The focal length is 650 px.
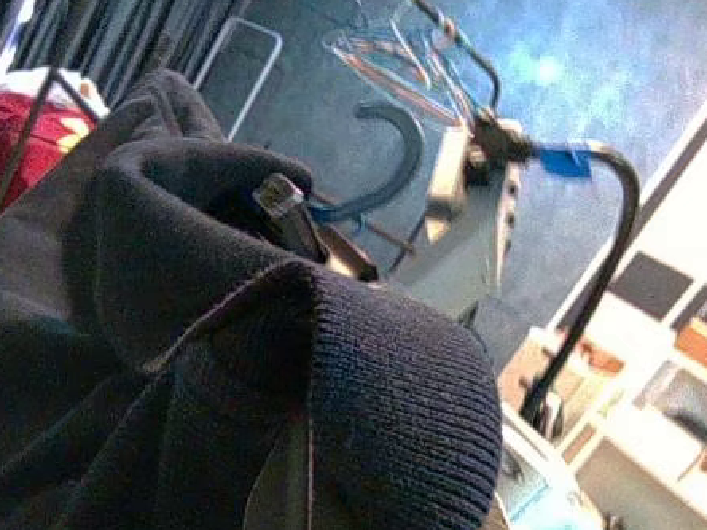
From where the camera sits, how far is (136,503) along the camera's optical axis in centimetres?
9.8

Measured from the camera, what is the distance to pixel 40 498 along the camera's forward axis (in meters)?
0.11

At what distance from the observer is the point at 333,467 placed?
0.214 ft

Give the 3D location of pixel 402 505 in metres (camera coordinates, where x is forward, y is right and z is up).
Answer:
(0.062, 0.005, -0.023)

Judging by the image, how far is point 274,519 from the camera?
0.210 feet

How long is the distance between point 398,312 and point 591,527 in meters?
0.18

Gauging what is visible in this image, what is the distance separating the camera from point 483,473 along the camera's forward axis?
6.5cm

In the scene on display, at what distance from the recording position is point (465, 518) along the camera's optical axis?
6.2 centimetres

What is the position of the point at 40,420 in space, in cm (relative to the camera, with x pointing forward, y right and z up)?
(13.3, -6.7, -3.3)

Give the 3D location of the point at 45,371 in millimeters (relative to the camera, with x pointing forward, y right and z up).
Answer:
(141, -70, -24)

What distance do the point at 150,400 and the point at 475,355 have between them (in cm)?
5.5

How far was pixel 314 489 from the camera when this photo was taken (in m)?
0.06

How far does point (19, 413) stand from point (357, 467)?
0.11 meters

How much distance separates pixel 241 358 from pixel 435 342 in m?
0.03

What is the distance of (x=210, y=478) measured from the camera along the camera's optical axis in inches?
3.75

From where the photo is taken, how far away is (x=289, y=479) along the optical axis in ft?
0.22

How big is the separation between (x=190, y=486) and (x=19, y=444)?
0.06 metres

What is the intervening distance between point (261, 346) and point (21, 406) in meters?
0.08
